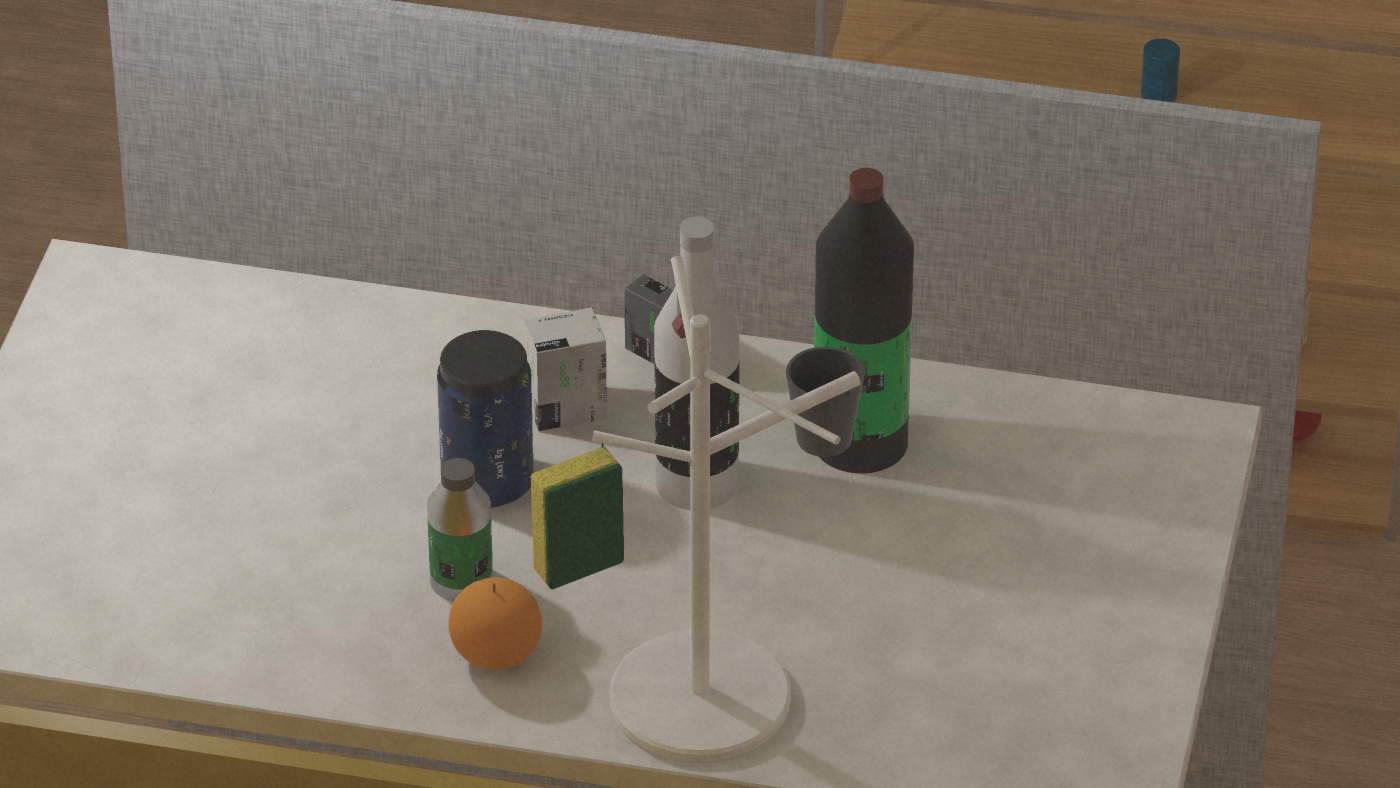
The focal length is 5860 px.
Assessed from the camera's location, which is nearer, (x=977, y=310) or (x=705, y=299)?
(x=705, y=299)

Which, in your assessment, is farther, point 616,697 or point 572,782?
point 572,782

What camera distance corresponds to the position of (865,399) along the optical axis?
5.295m

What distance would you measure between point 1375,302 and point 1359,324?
4.4 centimetres

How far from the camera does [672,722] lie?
16.690ft

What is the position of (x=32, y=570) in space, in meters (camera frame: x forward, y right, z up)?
(5.255, -0.599, -0.158)

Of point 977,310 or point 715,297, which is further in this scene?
point 977,310

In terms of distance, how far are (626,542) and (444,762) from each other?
1.089 m

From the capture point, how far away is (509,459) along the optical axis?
5281mm

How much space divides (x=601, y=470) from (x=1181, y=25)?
2.548m

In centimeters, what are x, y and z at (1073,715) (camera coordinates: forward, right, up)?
(511.4, 32.6, -28.1)

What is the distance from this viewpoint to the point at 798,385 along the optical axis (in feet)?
16.522

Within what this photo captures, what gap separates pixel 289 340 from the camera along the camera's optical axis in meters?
5.496

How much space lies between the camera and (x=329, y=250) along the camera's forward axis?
5.877m

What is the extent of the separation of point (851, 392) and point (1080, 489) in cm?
42.1

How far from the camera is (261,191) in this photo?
230.12 inches

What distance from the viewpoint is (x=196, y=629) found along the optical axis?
5.197 metres
